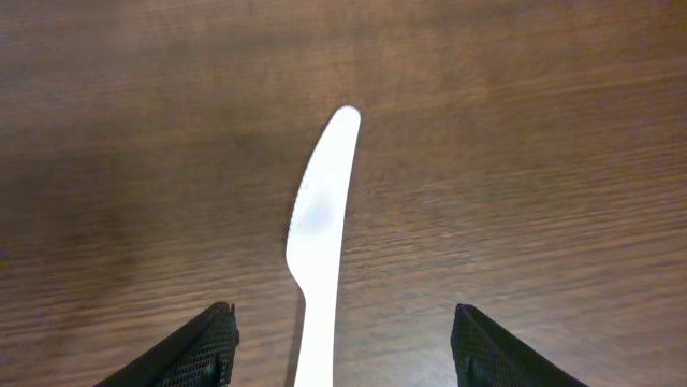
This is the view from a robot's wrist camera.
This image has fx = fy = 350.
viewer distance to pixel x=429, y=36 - 16.2 cm
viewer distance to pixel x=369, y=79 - 15.7 cm
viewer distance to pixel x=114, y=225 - 14.2 cm
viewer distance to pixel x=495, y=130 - 16.0 cm
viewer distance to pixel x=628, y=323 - 15.8 cm
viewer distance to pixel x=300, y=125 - 15.2 cm
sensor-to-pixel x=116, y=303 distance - 13.9 cm
